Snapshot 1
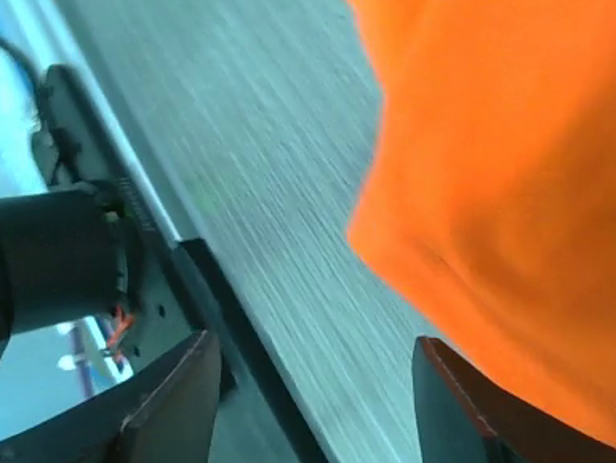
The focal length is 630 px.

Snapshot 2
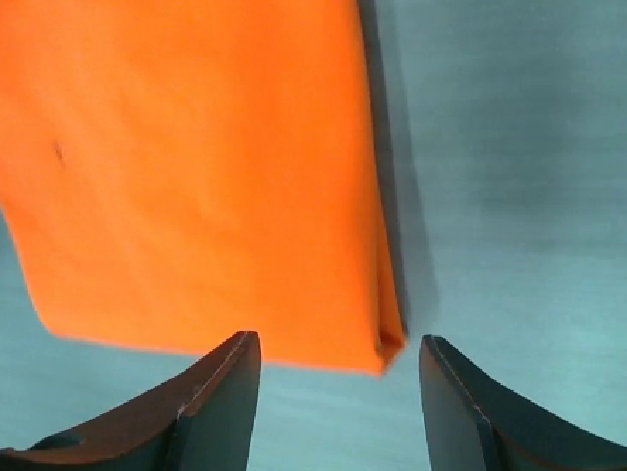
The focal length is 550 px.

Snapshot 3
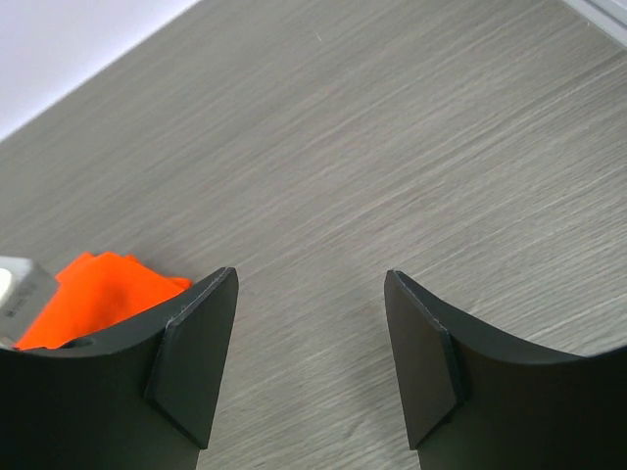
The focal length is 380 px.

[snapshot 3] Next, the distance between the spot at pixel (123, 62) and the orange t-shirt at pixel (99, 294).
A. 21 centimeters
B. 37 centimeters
B
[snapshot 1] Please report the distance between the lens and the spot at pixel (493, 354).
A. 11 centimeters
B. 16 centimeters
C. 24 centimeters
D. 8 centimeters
B
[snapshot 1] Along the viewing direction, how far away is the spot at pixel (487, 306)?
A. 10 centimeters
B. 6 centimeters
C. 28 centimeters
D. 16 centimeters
D
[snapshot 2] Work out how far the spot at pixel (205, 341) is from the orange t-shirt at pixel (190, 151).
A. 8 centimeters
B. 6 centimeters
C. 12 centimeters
A
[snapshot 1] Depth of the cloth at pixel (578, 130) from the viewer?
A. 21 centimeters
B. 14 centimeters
B
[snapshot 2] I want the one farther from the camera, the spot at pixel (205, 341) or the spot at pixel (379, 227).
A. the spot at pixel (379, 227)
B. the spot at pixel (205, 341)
B
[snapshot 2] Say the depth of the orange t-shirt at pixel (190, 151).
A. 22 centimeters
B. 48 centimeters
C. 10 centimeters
A
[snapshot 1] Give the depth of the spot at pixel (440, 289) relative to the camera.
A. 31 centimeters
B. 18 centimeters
B
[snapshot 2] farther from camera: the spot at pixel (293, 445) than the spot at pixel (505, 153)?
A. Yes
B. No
A
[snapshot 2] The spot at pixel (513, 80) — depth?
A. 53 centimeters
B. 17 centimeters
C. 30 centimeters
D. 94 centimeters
B
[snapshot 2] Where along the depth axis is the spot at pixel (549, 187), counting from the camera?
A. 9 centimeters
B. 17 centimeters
B
